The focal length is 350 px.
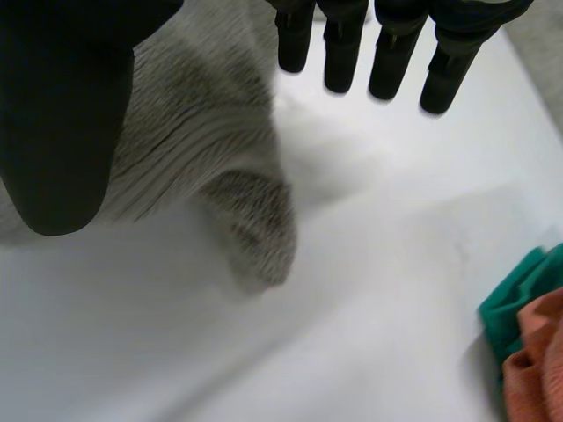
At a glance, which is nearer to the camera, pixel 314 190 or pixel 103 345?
pixel 103 345

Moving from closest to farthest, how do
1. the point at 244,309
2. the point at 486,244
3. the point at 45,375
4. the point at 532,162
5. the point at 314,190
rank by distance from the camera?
the point at 45,375 < the point at 244,309 < the point at 314,190 < the point at 486,244 < the point at 532,162

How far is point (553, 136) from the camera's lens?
0.516m

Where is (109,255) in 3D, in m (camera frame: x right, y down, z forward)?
(-0.079, 0.022, 0.161)

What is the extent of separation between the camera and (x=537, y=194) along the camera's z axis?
41.6cm

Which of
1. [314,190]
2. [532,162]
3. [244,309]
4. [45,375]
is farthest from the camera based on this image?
[532,162]

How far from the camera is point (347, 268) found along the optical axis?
233mm

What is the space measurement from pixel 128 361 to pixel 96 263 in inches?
1.84

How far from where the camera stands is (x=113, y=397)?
0.150m

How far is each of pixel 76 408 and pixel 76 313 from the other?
0.126ft

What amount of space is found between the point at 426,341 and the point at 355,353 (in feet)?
0.224

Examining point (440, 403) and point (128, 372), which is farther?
point (440, 403)

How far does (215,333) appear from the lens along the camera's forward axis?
17.6cm

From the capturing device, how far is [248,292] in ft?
0.627

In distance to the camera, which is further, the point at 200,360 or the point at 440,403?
the point at 440,403

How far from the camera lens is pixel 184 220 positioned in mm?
182

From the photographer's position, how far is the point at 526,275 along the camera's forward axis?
1.087ft

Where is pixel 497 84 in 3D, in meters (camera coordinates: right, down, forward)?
(0.297, -0.167, 0.465)

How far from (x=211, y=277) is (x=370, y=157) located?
0.542 feet

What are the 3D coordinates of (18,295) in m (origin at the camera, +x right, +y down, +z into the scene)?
(-0.109, 0.037, 0.144)

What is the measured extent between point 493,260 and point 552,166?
255mm

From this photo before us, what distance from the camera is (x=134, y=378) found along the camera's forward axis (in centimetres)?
15.4

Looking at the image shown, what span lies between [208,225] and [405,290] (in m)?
0.156
